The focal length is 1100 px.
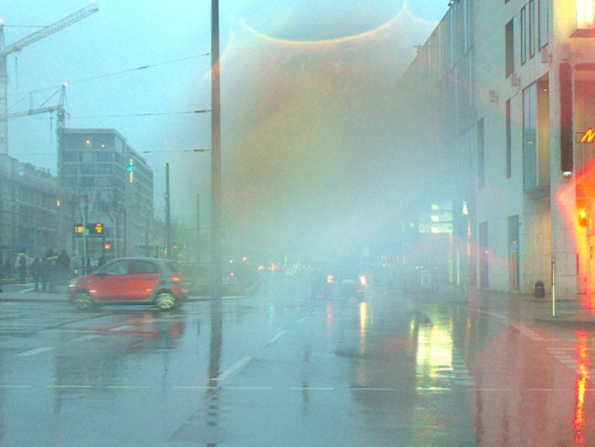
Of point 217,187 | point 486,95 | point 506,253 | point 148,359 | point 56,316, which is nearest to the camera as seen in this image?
point 148,359

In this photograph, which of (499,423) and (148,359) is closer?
(148,359)

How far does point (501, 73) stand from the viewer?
5539 centimetres

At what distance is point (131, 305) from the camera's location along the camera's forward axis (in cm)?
3334

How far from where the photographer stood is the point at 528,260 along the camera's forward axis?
50556mm

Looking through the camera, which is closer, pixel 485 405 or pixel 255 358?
pixel 255 358

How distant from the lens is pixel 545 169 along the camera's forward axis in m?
48.1

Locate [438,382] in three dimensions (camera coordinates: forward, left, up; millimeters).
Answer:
(56276, -7294, -7851)

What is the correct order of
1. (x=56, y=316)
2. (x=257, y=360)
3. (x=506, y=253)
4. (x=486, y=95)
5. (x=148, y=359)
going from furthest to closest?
(x=486, y=95) > (x=506, y=253) > (x=56, y=316) > (x=148, y=359) > (x=257, y=360)

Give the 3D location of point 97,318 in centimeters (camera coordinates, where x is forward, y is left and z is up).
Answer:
(3326, 601, -274)

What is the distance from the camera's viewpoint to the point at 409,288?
2233 inches

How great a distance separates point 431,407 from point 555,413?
1221cm

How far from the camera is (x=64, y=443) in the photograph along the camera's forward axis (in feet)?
29.1

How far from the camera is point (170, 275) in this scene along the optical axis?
33.2 meters

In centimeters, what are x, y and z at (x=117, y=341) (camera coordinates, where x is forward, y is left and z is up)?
(3308, 538, -339)

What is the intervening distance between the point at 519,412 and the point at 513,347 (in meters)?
3.18

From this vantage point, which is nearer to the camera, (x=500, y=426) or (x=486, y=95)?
(x=500, y=426)

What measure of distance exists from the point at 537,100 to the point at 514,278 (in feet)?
31.4

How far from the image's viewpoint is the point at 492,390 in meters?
55.6

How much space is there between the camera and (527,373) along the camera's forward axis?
165 ft

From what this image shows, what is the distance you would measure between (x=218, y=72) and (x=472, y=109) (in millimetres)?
20642

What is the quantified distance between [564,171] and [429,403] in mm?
16196

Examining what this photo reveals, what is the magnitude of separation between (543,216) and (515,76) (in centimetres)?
638
